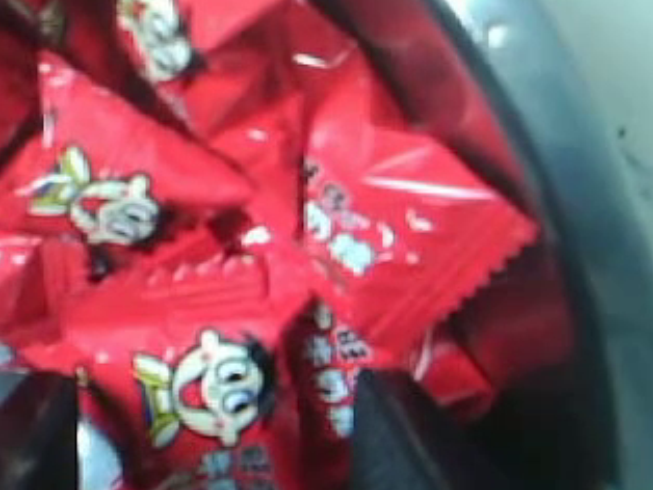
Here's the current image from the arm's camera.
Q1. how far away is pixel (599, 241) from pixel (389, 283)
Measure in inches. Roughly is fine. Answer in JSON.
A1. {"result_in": 1}

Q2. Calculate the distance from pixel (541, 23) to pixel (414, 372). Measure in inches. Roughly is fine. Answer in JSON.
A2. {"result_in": 2}

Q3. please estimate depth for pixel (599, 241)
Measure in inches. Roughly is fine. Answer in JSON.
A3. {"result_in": 4}

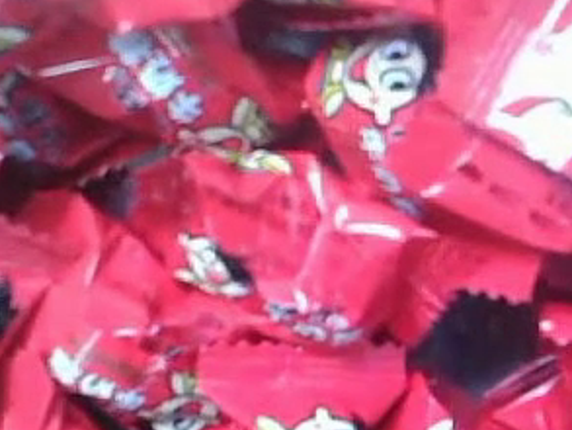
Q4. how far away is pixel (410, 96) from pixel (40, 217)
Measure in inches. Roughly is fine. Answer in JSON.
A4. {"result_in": 2}

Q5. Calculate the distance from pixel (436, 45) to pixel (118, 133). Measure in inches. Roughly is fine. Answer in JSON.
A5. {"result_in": 2}

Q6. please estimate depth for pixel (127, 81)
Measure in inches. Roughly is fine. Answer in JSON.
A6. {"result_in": 4}

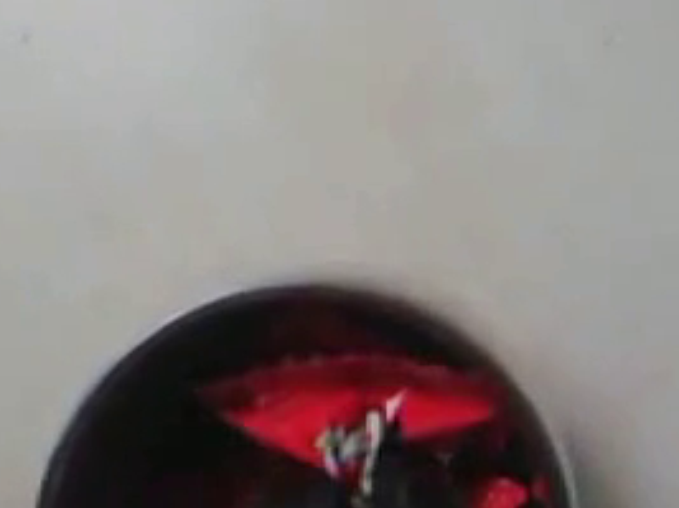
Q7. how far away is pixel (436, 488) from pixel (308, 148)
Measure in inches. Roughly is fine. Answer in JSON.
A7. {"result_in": 5}

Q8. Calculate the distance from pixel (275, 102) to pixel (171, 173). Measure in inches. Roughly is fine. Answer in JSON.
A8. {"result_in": 1}

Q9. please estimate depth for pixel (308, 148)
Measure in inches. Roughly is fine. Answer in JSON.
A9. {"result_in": 9}

